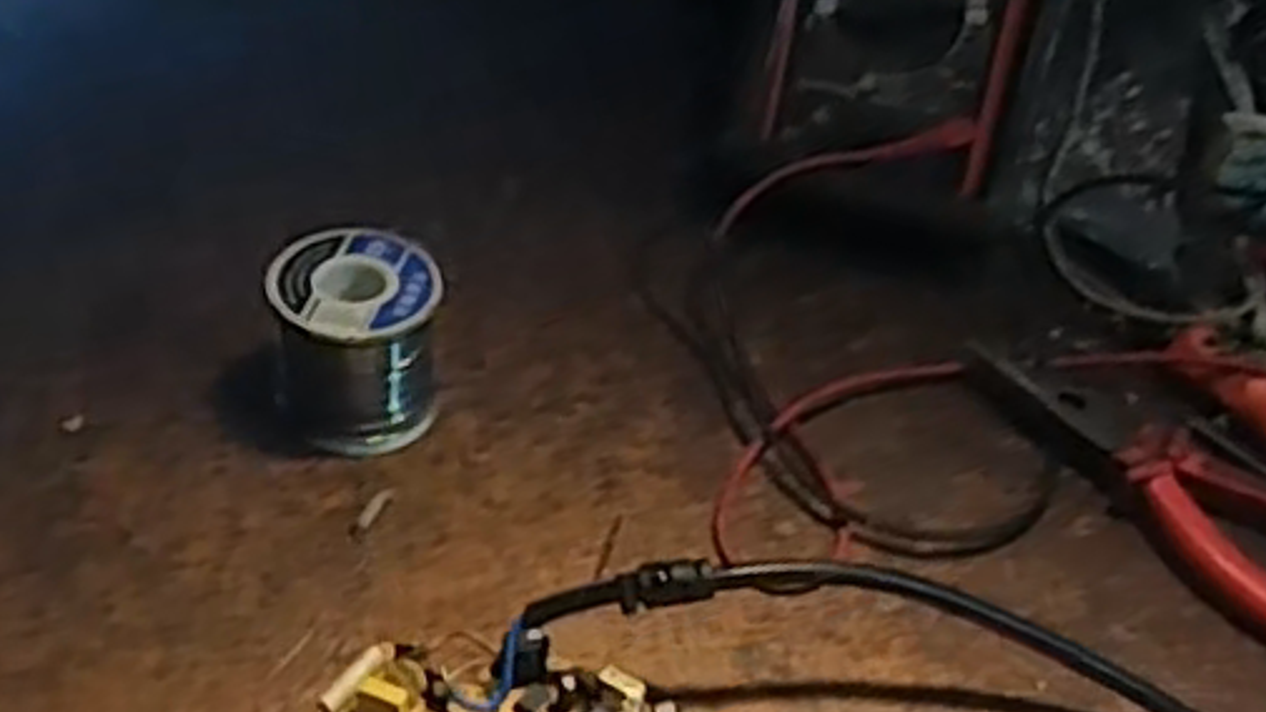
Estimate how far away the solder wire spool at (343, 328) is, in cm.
45.4
